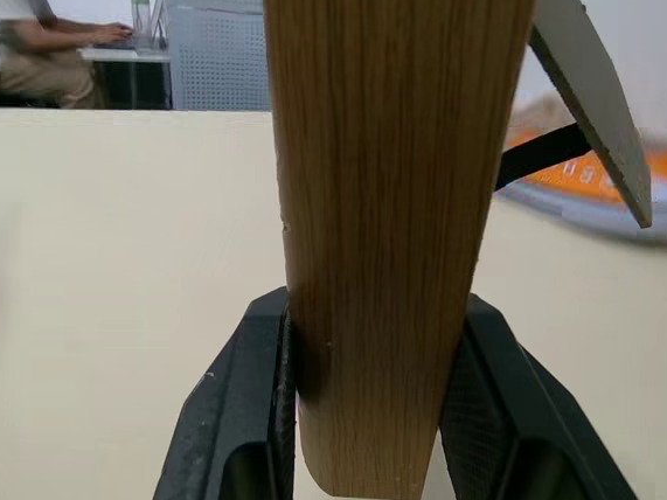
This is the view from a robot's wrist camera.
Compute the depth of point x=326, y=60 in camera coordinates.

5.5 cm

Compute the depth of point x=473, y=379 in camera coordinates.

6.7 cm

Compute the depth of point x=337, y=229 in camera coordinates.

6.3 cm

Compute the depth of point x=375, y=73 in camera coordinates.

5.5 cm

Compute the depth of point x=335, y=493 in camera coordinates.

10.2 cm

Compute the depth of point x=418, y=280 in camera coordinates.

6.7 cm

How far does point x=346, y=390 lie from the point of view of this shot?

8.0 cm

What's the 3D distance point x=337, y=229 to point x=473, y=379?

2.9 cm

